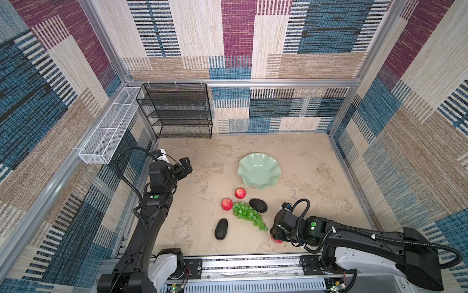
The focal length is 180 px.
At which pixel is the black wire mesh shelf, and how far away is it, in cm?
(170, 110), 112.5 cm
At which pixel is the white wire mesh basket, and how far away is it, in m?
(99, 148), 0.715 m
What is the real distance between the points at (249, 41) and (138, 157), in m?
0.864
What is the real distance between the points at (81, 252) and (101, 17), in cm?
91.3
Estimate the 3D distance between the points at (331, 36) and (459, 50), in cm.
42.0
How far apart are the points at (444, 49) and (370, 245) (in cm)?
64.5
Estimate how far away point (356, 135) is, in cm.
102.0
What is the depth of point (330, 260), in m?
0.639
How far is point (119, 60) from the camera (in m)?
0.871
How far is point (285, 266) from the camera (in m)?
0.765
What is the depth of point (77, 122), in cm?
67.0
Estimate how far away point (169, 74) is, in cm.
94.0
